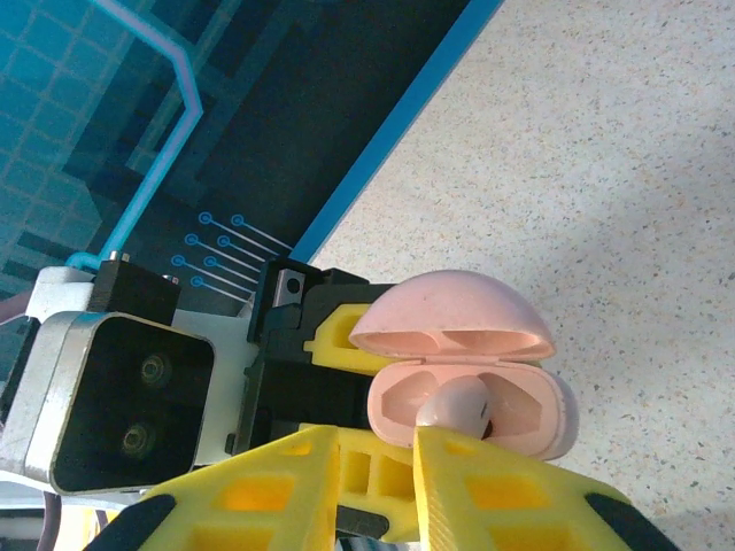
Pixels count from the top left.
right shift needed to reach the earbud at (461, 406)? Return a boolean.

True

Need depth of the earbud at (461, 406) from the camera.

Roughly 9.3 centimetres.

